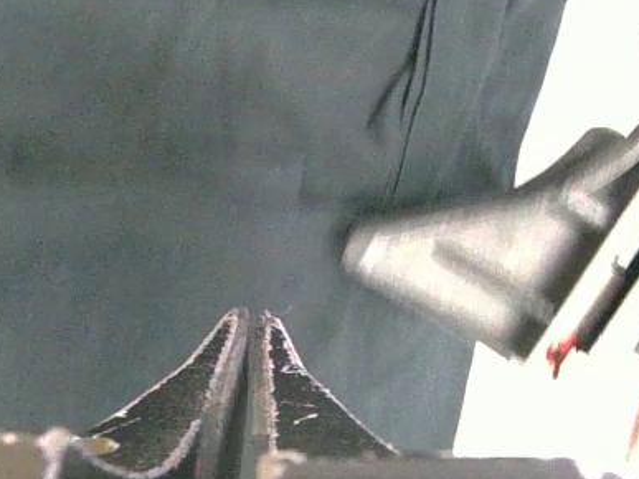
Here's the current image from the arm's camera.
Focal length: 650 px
Prompt: What is the depth value of the surface at (265, 0) in centimeters? Tell me briefly.
Response: Estimated at 23.5 cm.

Prompt: Work out how far the surface at (372, 40) is from the camera's viewpoint. (in centimeters) Tell me briefly.
Response: Close to 26.4 cm.

Prompt: Estimate the depth separation of the surface at (454, 408) relative to the surface at (167, 284). (in centimeters) Tell me briefly.
Response: Estimated 11.1 cm.

Prompt: Depth reading at the surface at (370, 355) in centimeters? Tell me briefly.
Response: 29.3 cm or so.

